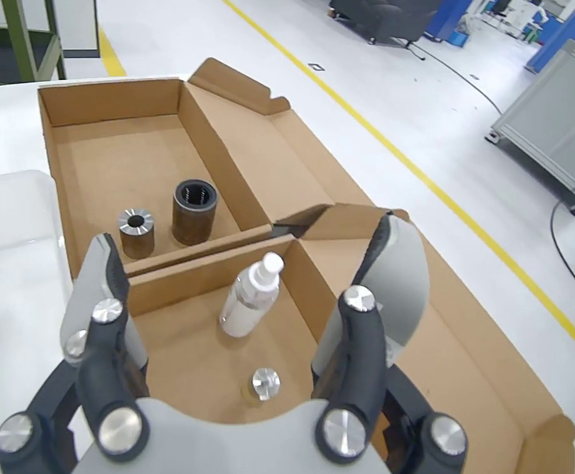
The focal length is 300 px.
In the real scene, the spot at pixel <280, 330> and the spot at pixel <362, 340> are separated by 28.4 centimetres, point to point.
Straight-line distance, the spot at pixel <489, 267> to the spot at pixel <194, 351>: 166.0 centimetres.
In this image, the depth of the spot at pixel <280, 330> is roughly 35.2 centimetres.
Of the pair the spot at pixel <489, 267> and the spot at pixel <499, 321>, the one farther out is the spot at pixel <489, 267>.
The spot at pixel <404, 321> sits 9.4 centimetres from the camera.
